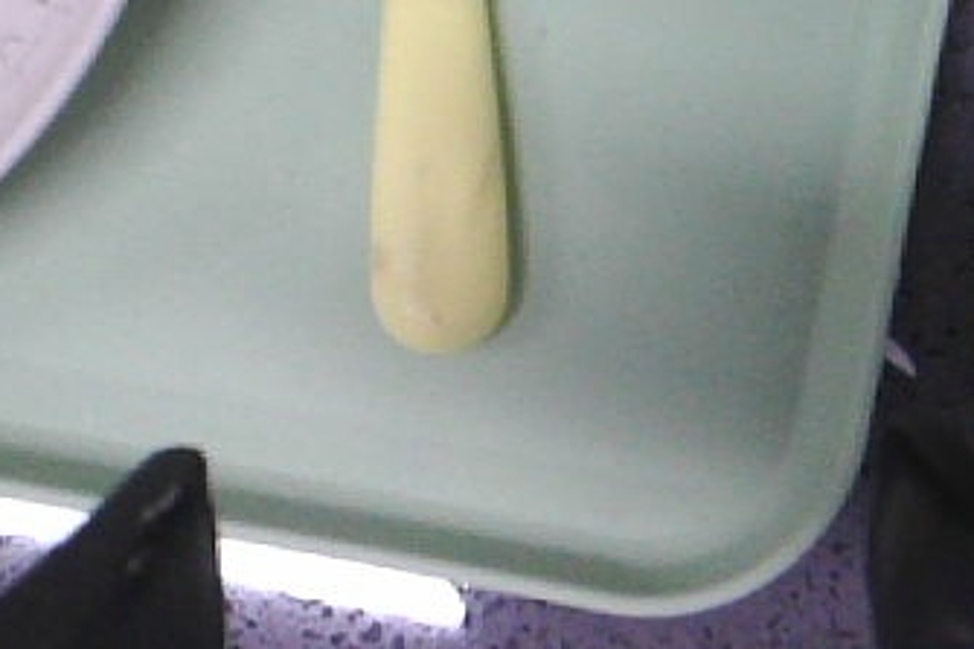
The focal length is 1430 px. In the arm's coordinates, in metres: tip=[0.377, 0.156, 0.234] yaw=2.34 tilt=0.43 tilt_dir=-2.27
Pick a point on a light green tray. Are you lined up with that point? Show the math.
Light green tray: pixel (780, 71)
Going straight down, the gripper lands at: (604, 397)
Error right in the image ≈ 0.031 m
Error up in the image ≈ 0.054 m
Image right, in the arm's axes = (cos(yaw), sin(yaw)) = (cos(2.34), sin(2.34)) = (-0.696, 0.718)
Image up, in the arm's axes = (-sin(yaw), cos(yaw)) = (-0.718, -0.696)
Move = error right × image right + error up × image up = 0.031 × (-0.696, 0.718) + 0.054 × (-0.718, -0.696) = (-0.060, -0.015) m
Target = tip + move = (0.377, 0.156) + (-0.060, -0.015) = (0.317, 0.141) m
Distance to move = √((-0.060)² + (-0.015)²) = 0.062 m
Lined up (within 0.02 m)? 0.062 ≥ 0.02, so no
